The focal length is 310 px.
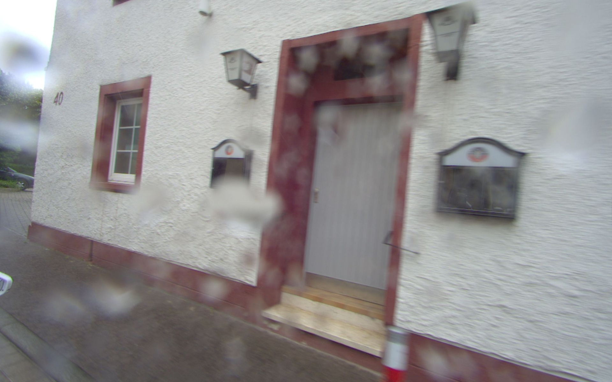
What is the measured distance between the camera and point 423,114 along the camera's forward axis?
2.50 meters

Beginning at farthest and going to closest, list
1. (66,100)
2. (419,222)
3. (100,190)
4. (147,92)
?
1. (66,100)
2. (100,190)
3. (147,92)
4. (419,222)

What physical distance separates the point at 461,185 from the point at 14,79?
38.5 meters

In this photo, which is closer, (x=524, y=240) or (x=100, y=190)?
(x=524, y=240)

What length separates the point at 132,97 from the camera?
4.80 meters

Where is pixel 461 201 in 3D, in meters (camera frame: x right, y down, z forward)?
(1.15, 0.01, 2.35)

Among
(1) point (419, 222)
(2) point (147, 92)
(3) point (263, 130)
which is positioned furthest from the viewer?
(2) point (147, 92)

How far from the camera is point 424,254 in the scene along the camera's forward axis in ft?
8.02

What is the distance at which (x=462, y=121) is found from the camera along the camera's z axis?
2.38m

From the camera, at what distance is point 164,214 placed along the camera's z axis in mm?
4037

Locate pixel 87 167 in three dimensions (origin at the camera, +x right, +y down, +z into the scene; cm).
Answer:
(-356, -49, 508)

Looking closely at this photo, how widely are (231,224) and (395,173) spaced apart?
1.82 m

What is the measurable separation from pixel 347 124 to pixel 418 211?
1363mm

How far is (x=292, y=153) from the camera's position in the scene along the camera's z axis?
3.36 meters

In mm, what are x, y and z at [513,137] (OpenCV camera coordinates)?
(1451, -424, 2208)

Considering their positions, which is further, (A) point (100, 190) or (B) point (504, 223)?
(A) point (100, 190)

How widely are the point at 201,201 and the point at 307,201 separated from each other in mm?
1248

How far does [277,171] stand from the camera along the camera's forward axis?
3.23 m

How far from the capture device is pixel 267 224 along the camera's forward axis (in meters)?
3.21

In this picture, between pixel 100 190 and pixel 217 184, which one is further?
pixel 100 190

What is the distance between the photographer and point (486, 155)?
222cm

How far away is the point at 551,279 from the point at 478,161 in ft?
2.85

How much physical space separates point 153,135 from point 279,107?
2.09 meters
